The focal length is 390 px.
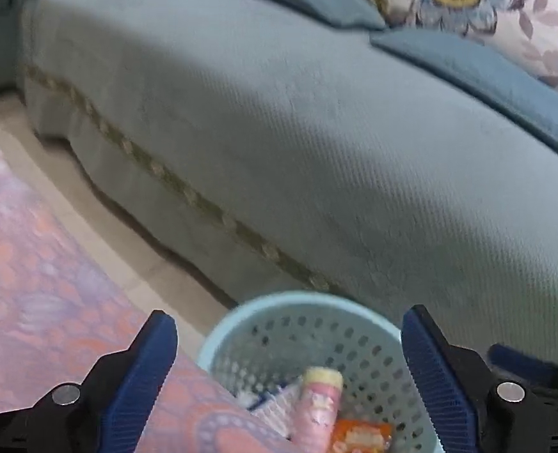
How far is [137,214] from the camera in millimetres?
734

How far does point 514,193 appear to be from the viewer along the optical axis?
0.435m

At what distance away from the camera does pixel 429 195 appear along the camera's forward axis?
41.2cm

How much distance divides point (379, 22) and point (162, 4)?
0.502 meters

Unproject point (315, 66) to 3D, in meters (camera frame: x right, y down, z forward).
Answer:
(0.052, -0.235, 0.547)

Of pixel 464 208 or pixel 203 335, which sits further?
pixel 203 335

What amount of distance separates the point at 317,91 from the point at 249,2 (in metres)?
0.393

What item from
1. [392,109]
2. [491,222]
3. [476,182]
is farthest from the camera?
[392,109]

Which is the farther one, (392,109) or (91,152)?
(91,152)

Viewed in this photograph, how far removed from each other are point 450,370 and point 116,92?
69.2 centimetres

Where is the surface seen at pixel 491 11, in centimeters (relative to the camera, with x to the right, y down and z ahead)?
(48.7, -49.4, 71.4)

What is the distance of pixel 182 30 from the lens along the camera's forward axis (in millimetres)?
557

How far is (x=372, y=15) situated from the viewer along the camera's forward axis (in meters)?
0.813

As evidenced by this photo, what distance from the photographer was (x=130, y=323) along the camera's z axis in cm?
19.7

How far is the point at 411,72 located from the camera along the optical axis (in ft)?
2.080

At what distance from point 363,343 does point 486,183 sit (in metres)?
0.249

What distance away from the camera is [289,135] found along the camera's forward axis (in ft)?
1.524

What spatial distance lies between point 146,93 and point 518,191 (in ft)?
1.850

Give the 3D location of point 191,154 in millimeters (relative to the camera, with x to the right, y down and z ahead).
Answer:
(-131, -107, 575)

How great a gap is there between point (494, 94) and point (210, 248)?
1.919 feet

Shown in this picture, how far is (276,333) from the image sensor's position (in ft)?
1.517

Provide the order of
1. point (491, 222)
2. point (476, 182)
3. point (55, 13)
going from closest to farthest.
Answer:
point (491, 222), point (476, 182), point (55, 13)

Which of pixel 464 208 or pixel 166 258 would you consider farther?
pixel 166 258
